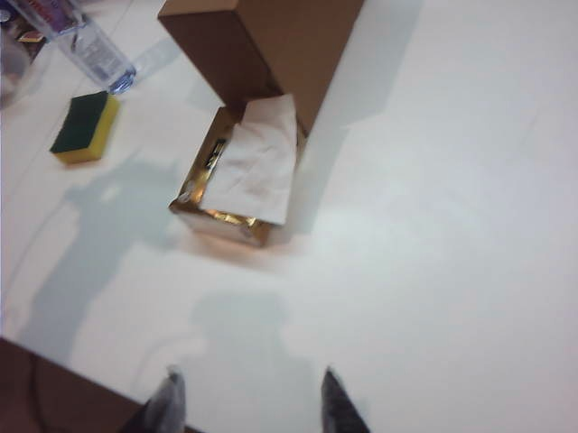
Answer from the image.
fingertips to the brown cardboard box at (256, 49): 33.5 cm
